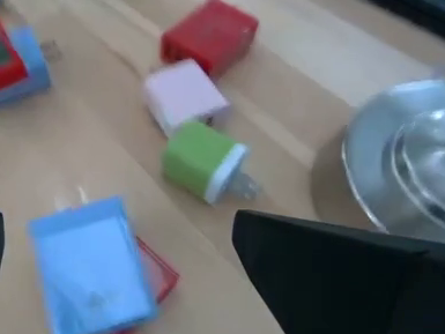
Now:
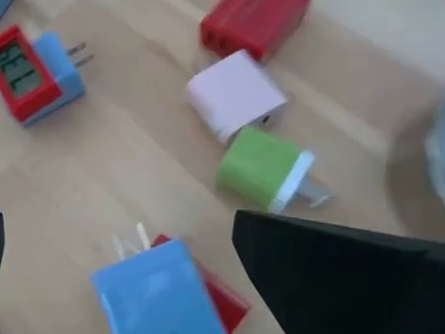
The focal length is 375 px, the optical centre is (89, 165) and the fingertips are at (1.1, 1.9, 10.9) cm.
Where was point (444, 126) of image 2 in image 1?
[354, 136]
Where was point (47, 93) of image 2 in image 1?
[14, 72]
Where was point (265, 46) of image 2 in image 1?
[214, 61]
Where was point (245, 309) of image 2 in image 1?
[175, 278]
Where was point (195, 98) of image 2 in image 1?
[149, 96]
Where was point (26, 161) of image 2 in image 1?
out of view
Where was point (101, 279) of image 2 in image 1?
[36, 228]
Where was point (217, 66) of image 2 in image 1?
[171, 71]
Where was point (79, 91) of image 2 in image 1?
[44, 82]
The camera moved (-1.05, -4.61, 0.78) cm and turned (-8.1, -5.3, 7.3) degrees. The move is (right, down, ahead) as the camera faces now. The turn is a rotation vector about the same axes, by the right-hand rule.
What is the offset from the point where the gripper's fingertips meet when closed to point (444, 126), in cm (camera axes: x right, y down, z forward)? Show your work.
Same point in image 1: (354, 136)
Lens distortion: small
Corrected for the turn = (354, 136) rotated by (8.1, 5.3, -7.3) degrees = (409, 38)
Parallax in y = 38 − 126 = -88 px
Pixels from centre = 38 − 165 = -127 px
Depth = (focal length × move down − pixels from centre × move ahead) / parallax = (375 × (-4.61) − (-127) × 0.78) / (-88) = (-1728.75 − (-99.06)) / (-88) = -1629.69 / (-88) = 18.5 cm
Right of the camera ≈ 17.7 cm
Down from the camera ≈ -2.0 cm
Offset = (right, down, depth) − fingertips = (17.7, -2.0, 18.5) − (1.1, 1.9, 10.9) = (16.6, -3.9, 7.6) cm
Between the fingers? no
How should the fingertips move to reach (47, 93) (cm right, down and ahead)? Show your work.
Same point in image 1: (14, 72)
Lens distortion: small
Corrected for the turn = (14, 72) rotated by (8.1, 5.3, -7.3) degrees = (32, 24)
Parallax in y = 24 − 93 = -69 px
Pixels from centre = 24 − 165 = -141 px
Depth = (focal length × move down − pixels from centre × move ahead) / parallax = (375 × (-4.61) − (-141) × 0.78) / (-69) = (-1728.75 − (-109.98)) / (-69) = -1618.77 / (-69) = 23.5 cm
Right of the camera = (x − centre x) × depth / focal length = (47 − 89) × 23.5 / 375 = -2.6 cm
Down from the camera = (y − centre y) × depth / focal length = (93 − 165) × 23.5 / 375 = -4.5 cm
Offset = (right, down, depth) − fingertips = (-2.6, -4.5, 23.5) − (1.1, 1.9, 10.9) = (-3.7, -6.4, 12.6) cm
Between the fingers? no
